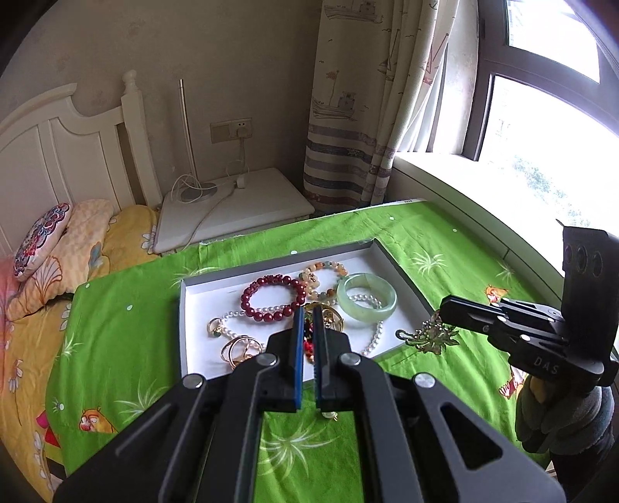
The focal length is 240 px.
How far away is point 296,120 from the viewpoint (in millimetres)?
935

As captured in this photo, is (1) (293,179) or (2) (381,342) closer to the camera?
(2) (381,342)

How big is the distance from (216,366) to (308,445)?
12.9cm

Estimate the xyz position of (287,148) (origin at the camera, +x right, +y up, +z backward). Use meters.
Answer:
(-0.095, 0.482, -1.006)

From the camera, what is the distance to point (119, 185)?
0.723 m

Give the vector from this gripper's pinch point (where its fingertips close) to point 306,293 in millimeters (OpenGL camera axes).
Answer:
(-2, -16, -176)

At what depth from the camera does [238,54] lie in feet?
2.130

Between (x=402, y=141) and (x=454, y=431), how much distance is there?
0.700m

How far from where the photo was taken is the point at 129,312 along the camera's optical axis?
26.6 cm

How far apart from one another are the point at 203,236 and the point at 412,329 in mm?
600

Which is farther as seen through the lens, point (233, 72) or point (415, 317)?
point (233, 72)

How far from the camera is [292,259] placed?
33.2cm

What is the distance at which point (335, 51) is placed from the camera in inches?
21.62

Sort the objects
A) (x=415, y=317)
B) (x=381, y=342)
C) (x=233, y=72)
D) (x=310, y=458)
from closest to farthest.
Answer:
(x=310, y=458) < (x=381, y=342) < (x=415, y=317) < (x=233, y=72)

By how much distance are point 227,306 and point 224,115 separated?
0.840 metres

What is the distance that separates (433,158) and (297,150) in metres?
0.624

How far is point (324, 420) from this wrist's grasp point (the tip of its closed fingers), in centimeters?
14.3

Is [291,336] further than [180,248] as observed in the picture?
No

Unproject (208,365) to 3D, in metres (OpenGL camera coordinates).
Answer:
(-0.111, -0.123, -0.228)

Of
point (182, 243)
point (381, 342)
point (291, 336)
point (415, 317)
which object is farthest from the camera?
point (182, 243)

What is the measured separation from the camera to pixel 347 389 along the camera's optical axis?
6.9 cm

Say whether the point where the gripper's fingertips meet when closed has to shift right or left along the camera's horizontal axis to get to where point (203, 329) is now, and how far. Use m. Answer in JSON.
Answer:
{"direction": "left", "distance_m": 0.129}

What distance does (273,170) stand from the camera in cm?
100.7

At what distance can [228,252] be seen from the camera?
0.364m

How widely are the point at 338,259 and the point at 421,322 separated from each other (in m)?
0.153

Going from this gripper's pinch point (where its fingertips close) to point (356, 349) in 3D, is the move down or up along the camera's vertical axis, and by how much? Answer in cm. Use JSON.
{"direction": "down", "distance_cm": 7.3}

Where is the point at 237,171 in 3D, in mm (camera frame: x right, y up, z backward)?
(-313, 365, -973)
